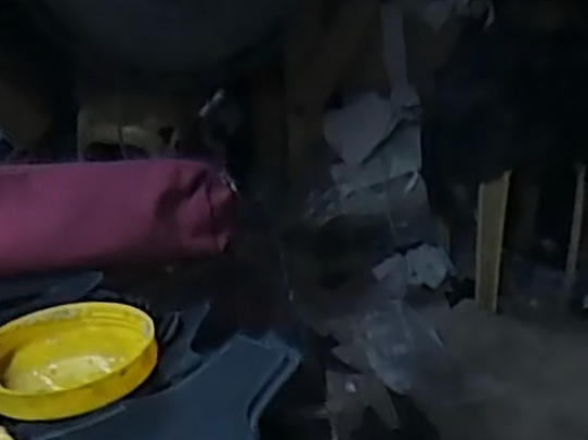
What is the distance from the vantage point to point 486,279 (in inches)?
73.83

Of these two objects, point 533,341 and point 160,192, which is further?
point 533,341

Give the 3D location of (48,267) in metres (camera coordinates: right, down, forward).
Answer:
(-0.180, 0.035, 0.640)

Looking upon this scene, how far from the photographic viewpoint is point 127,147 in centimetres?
203.2

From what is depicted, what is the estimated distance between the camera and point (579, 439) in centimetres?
152.0

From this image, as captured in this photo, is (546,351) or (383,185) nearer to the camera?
(546,351)

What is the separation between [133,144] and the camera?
2.054 metres

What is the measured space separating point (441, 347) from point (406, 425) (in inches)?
8.74

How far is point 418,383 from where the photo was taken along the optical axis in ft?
5.528

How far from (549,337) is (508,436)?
1.098 ft

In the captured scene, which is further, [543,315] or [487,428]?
[543,315]

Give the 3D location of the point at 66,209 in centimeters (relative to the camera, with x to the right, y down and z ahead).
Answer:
(-16.4, -0.8, 63.0)

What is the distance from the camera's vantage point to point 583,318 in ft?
6.114

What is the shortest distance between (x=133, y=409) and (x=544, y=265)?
5.473ft

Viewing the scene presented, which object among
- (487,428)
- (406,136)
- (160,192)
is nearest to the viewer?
(160,192)

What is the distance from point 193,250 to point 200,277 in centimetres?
2.2

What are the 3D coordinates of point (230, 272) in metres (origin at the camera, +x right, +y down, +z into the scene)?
(-0.050, 0.041, 0.670)

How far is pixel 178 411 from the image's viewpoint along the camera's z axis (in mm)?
439

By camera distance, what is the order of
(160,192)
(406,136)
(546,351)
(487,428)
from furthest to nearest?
(406,136) > (546,351) > (487,428) > (160,192)

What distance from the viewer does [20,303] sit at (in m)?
0.612

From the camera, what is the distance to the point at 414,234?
2140 mm

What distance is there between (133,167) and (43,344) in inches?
7.34

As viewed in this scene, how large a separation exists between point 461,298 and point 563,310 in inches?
9.60
